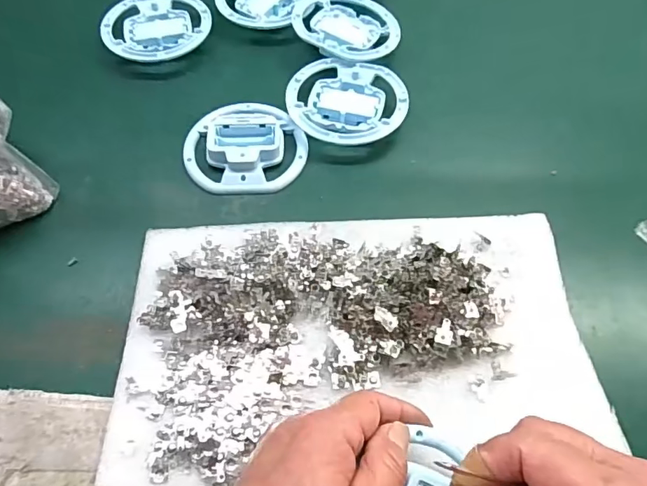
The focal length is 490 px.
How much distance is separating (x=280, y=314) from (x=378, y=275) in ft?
0.238

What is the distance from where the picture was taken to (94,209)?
39.4 centimetres

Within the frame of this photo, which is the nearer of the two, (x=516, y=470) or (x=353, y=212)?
(x=516, y=470)

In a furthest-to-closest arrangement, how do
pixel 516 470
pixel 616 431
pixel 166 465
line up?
pixel 616 431
pixel 166 465
pixel 516 470

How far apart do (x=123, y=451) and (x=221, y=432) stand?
57 millimetres

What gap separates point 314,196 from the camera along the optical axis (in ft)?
1.320

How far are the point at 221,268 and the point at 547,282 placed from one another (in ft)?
0.768

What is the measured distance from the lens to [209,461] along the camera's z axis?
11.03 inches

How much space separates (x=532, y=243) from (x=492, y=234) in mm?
30

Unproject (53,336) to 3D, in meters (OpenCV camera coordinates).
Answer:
(-0.189, 0.066, 0.336)

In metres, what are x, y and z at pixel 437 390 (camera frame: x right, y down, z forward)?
(0.073, 0.094, 0.312)

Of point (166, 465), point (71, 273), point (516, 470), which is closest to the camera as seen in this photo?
point (516, 470)

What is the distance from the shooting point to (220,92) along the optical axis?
470mm

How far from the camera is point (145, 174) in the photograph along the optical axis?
16.27 inches

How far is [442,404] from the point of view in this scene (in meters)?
0.307

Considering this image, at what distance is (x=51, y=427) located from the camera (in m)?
0.297

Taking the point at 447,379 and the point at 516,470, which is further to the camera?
the point at 447,379

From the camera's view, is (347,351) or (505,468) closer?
(505,468)

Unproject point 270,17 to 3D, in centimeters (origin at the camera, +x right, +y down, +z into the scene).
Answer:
(-5.6, -23.6, 50.8)

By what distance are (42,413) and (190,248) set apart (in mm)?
140

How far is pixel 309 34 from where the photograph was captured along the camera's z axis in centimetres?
47.2

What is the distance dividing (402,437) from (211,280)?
0.520 ft

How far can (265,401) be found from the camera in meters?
0.299
